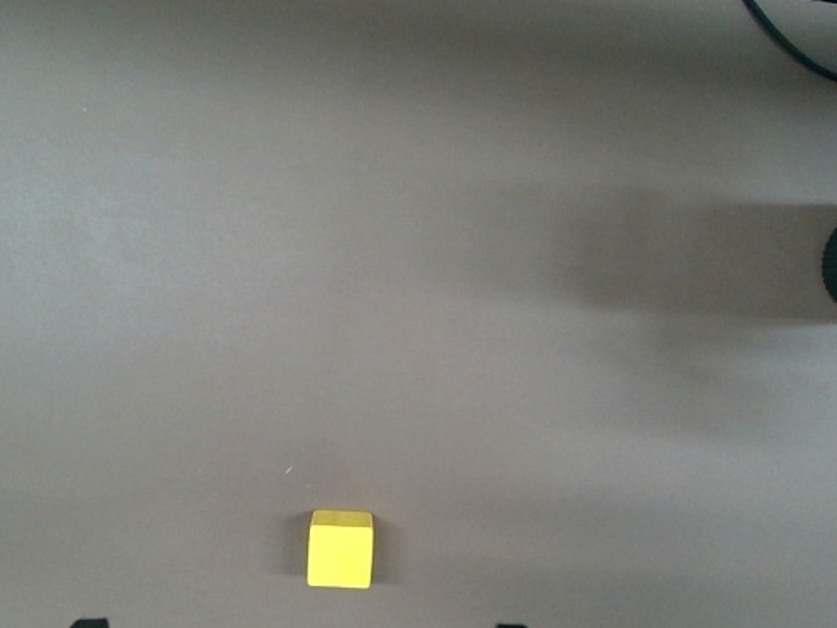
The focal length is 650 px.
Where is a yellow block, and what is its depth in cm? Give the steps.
Location: (341, 534)
Edge pixels: (339, 585), (342, 510)
Size in pixels = √((342 − 339)² + (585 − 510)²) = 75 px
Actual size ≈ 6.1 cm
Depth = focal length × actual size / size in pixels = 650 × 6.1 / 75 = 52.9 cm
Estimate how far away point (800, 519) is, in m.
0.551
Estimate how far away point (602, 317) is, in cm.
53.9
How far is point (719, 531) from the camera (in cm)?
55.3
